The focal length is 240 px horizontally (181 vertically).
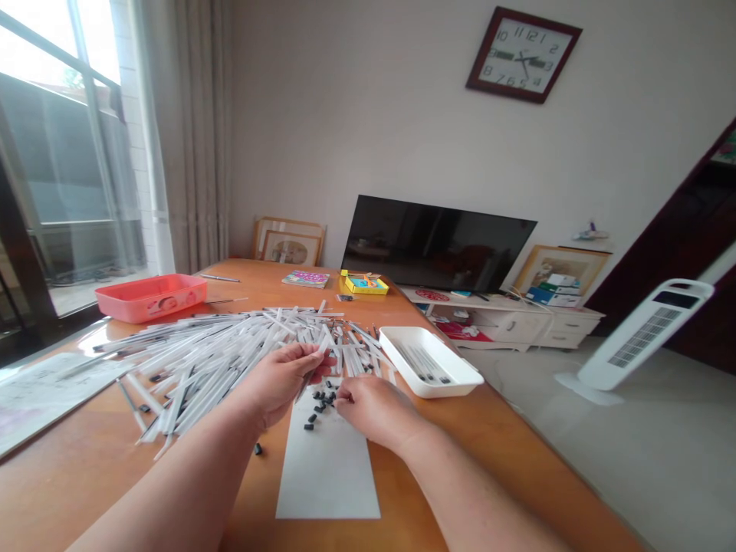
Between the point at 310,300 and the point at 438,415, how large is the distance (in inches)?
20.26

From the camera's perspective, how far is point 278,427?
0.994ft

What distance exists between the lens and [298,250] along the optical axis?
1809 mm

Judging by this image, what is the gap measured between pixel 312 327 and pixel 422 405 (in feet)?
0.952

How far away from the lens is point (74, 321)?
2.537 feet

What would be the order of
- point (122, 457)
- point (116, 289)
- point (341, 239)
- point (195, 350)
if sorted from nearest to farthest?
point (122, 457)
point (195, 350)
point (116, 289)
point (341, 239)

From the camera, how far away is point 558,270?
8.440 ft

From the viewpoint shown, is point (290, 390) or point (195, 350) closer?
point (290, 390)

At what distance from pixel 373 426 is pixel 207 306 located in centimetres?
57.5

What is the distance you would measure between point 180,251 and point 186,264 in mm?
96

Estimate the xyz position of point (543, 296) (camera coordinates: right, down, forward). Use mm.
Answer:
(1513, 243, 2361)

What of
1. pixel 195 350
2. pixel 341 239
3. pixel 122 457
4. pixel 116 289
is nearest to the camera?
pixel 122 457

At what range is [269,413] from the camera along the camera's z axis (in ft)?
0.776

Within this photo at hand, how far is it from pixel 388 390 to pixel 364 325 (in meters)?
0.350

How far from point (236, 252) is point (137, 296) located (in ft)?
3.967

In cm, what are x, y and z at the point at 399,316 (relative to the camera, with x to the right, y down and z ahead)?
(9.7, 17.1, 78.4)

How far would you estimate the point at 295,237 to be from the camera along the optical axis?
5.846 feet

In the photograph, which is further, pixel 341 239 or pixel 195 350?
pixel 341 239

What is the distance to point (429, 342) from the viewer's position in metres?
0.567

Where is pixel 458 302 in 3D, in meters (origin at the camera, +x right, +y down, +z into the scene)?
(0.651, 0.260, 1.893)

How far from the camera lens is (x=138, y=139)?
1133 mm

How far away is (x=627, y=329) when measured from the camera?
70.08 inches

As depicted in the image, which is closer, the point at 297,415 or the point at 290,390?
the point at 290,390
